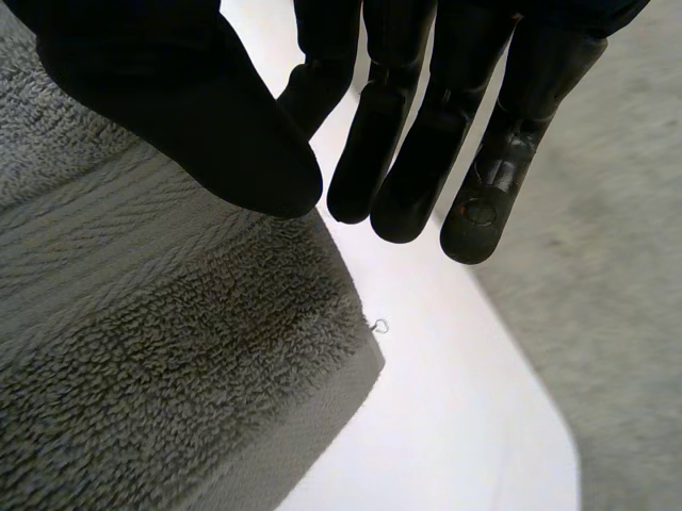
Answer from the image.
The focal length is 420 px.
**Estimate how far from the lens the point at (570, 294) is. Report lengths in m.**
0.511 m

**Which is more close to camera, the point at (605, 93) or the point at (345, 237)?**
The point at (345, 237)

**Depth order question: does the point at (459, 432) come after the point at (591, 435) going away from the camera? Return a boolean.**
False

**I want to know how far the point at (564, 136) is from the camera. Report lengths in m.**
0.477 m

